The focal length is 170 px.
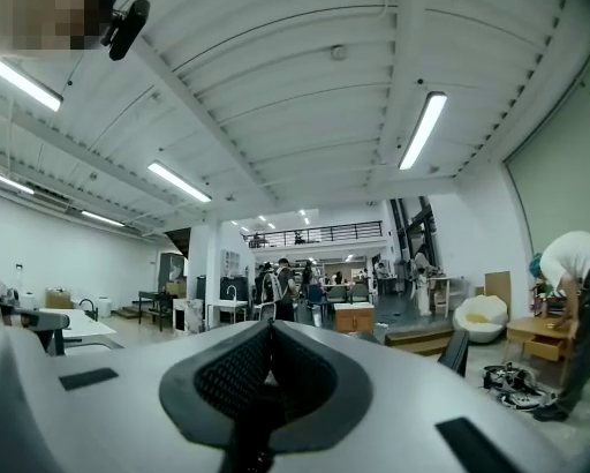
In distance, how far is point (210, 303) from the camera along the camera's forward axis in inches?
126.84

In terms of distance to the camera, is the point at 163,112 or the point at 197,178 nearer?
the point at 163,112

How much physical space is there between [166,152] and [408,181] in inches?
164.84

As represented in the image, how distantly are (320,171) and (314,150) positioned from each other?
19.74 inches

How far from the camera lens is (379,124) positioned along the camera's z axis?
1.81m

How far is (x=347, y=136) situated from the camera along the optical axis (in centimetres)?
203.3

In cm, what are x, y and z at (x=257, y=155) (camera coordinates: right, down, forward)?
(-50.7, -114.3, 226.1)

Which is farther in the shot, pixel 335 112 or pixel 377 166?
pixel 377 166

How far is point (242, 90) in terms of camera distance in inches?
51.52

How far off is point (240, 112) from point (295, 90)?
0.62 metres

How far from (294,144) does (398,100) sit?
132.2cm

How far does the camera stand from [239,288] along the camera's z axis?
359.6cm

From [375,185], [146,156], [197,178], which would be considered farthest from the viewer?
[375,185]

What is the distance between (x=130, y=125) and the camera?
1292 millimetres

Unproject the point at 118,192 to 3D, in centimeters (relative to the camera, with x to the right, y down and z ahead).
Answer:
(-357.5, -92.3, 244.3)

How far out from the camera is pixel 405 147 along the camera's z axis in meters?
2.14

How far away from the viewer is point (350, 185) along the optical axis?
3243mm

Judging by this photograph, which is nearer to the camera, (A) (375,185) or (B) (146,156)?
(B) (146,156)

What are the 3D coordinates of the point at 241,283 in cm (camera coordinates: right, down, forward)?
(-117.2, 104.1, 364.8)

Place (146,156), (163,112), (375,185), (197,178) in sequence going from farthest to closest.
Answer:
(375,185) > (197,178) > (146,156) > (163,112)

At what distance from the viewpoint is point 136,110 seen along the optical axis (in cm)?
114.9

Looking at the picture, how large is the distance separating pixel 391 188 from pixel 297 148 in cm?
211.1

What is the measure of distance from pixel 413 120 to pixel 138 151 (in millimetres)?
3608
